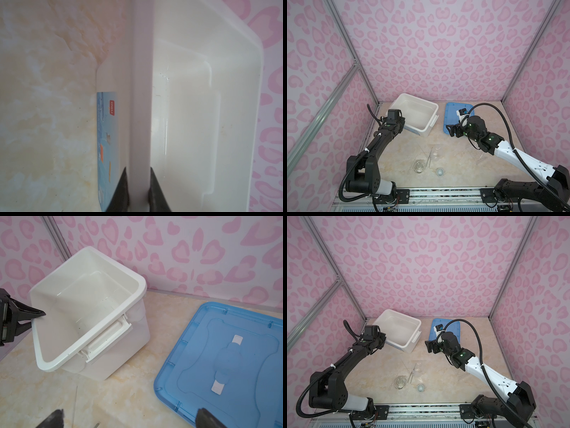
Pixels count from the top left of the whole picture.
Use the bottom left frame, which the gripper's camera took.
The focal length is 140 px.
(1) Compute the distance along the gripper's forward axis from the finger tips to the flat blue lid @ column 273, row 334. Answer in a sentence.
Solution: The axial distance from the jaws to the flat blue lid @ column 273, row 334 is 0.246m.
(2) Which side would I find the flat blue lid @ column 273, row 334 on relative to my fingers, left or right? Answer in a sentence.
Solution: With the gripper as reference, the flat blue lid @ column 273, row 334 sits to the right.
